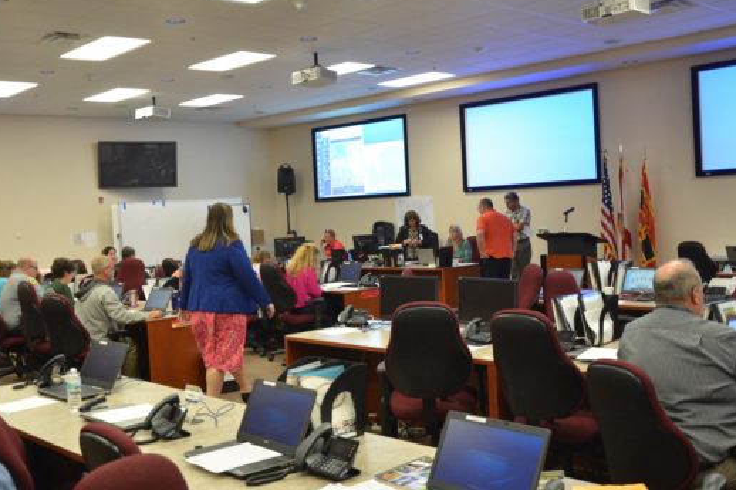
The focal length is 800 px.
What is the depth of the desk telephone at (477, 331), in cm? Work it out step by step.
Edge pixels: (477, 317), (477, 344)
Physical size across the view ~ 17.2 cm
Size in pixels = 344 - 317 = 27 px
Distance = focal length * physical size / size in pixels = 800 * 17.2 / 27 = 509.6 cm
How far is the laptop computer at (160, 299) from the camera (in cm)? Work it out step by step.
Edge pixels: (145, 301), (172, 301)
Physical size across the view ~ 24.5 cm
Size in pixels = 172 - 145 = 27 px
Distance = focal length * physical size / size in pixels = 800 * 24.5 / 27 = 725.9 cm
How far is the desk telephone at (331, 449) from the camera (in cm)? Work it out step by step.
Edge pixels: (296, 452), (357, 451)
Physical size across the view ~ 20.6 cm
Size in pixels = sqrt((357 - 296)**2 + (452 - 451)**2) = 61 px
Distance = focal length * physical size / size in pixels = 800 * 20.6 / 61 = 270.2 cm
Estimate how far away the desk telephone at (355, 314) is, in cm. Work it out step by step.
Edge pixels: (337, 317), (369, 317)
Physical size across the view ~ 24.3 cm
Size in pixels = 369 - 337 = 32 px
Distance = focal length * physical size / size in pixels = 800 * 24.3 / 32 = 607.5 cm
